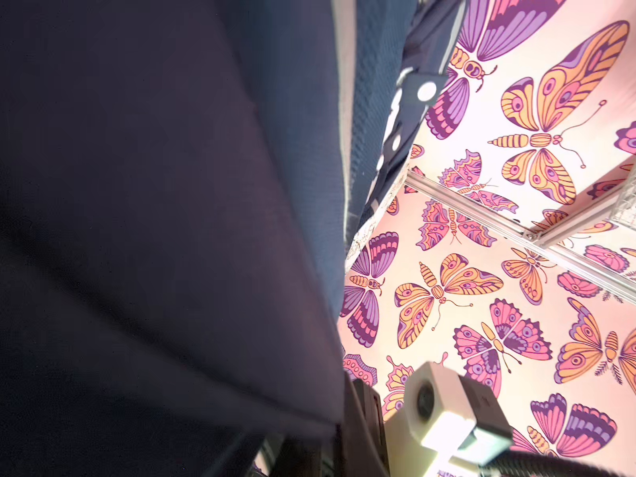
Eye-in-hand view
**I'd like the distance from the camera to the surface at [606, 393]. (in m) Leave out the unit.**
0.587

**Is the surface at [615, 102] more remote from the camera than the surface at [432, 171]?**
No

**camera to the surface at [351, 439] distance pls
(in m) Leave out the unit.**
0.067

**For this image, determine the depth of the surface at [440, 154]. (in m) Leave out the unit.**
0.676

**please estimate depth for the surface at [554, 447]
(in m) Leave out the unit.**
0.585

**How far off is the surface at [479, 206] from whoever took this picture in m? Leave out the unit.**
0.749

